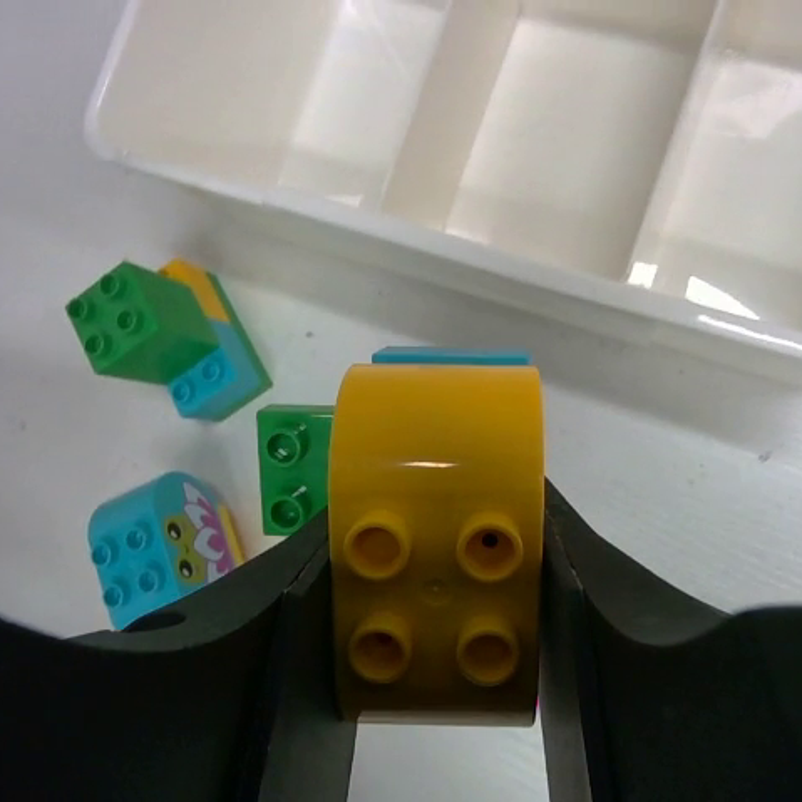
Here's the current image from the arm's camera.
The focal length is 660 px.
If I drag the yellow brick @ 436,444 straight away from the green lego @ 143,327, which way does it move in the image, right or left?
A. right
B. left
A

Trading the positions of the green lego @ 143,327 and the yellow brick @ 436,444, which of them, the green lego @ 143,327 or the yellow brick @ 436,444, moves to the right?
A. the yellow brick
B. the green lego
B

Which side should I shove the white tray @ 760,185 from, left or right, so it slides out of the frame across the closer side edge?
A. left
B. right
A

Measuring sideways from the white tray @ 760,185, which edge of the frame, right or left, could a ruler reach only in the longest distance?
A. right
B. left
B

